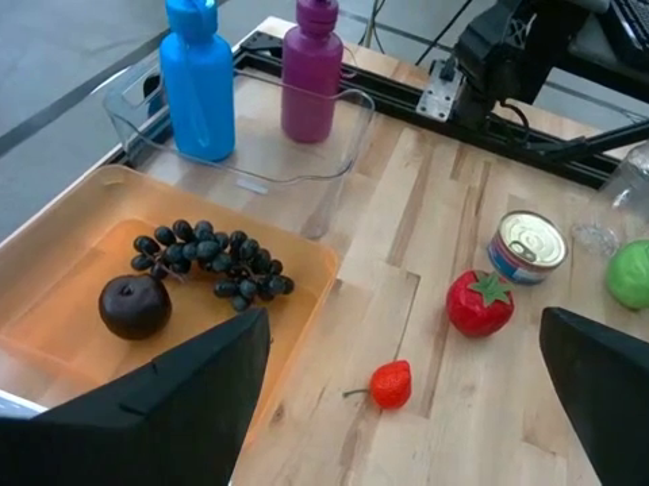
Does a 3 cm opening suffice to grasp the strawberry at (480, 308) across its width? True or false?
false

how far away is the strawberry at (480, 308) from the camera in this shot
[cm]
41.9 cm

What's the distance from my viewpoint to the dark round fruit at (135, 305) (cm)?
35.9 cm

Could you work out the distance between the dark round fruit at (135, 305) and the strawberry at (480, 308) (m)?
0.305 m

